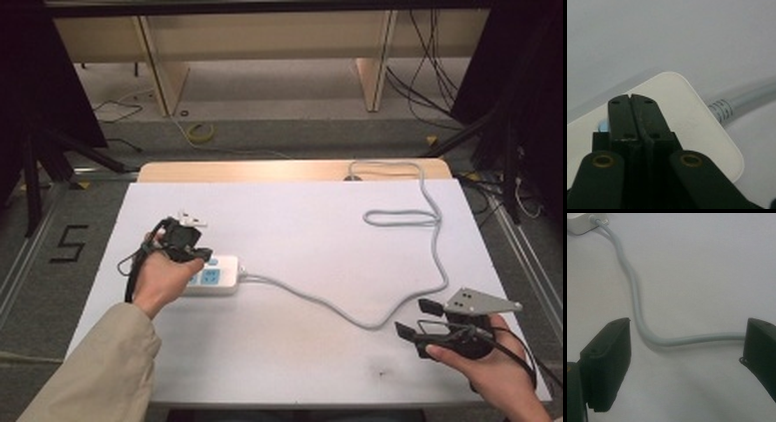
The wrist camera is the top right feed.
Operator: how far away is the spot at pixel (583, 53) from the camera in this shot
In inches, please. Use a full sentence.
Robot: Measured from the camera, the spot at pixel (583, 53) is 7.5 inches away.
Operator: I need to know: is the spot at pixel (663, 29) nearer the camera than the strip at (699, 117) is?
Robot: no
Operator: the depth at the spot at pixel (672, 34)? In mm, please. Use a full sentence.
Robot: The z-distance from the camera to the spot at pixel (672, 34) is 209 millimeters.
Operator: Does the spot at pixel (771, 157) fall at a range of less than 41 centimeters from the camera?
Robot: yes
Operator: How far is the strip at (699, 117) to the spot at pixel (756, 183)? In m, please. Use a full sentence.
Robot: The real-world distance between the strip at (699, 117) and the spot at pixel (756, 183) is approximately 0.059 meters.
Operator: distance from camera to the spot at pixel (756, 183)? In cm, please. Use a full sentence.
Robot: From where the picture was taken, the spot at pixel (756, 183) is about 18.1 centimeters away.
